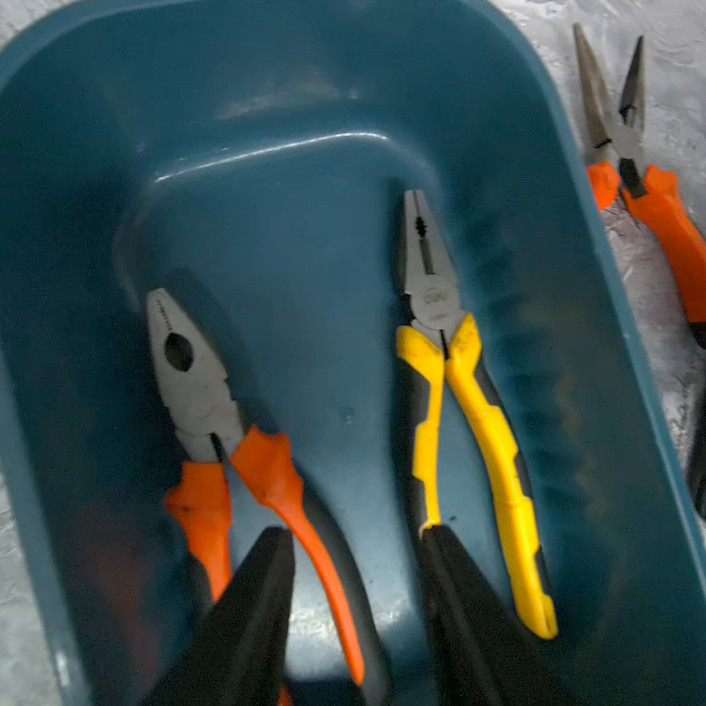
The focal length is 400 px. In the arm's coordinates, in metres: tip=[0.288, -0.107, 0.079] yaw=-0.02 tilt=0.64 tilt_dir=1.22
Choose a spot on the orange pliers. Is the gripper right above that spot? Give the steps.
Orange pliers: at (653, 200)
Where the gripper would land: (318, 484)
Gap right in the picture ≈ 0.160 m
Gap up in the picture ≈ 0.118 m
Picture right, in the arm's axes = (cos(yaw), sin(yaw)) = (cos(-0.02), sin(-0.02)) = (1.000, -0.020)
Picture up, in the arm's axes = (-sin(yaw), cos(yaw)) = (0.020, 1.000)
Move = gap right × picture right + gap up × picture up = 0.160 × (1.000, -0.020) + 0.118 × (0.020, 1.000) = (0.162, 0.115) m
Goal = tip + move = (0.288, -0.107) + (0.162, 0.115) = (0.450, 0.008) m
Distance to move = √(0.162² + 0.115²) = 0.199 m
Lined up (within 0.02 m)? 0.199 ≥ 0.02, so no
